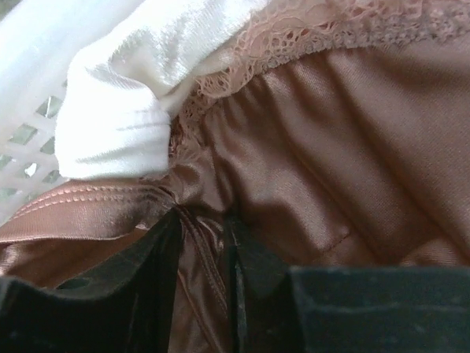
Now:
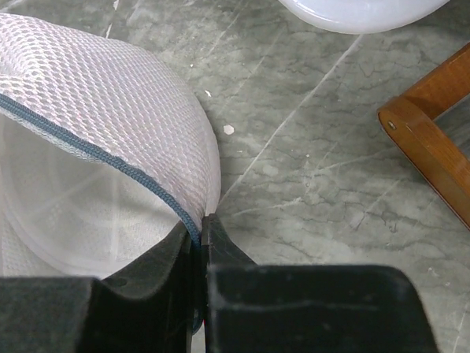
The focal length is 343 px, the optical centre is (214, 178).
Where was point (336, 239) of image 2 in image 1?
out of view
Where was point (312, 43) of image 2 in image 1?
out of view
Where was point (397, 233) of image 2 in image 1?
out of view
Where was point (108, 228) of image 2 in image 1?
out of view
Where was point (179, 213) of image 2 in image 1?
moved
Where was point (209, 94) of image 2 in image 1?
out of view
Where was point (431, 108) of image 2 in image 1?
out of view
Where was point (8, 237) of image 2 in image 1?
out of view
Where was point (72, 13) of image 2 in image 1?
out of view
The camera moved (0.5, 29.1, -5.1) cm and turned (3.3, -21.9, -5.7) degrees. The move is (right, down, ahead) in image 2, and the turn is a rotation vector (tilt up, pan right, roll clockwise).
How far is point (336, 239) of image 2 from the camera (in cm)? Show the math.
In image 1: out of view, so can't triangulate
Depth by eye ~ 21.2 cm
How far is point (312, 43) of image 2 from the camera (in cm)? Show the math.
In image 1: out of view, so can't triangulate
Depth by eye ~ 21.9 cm
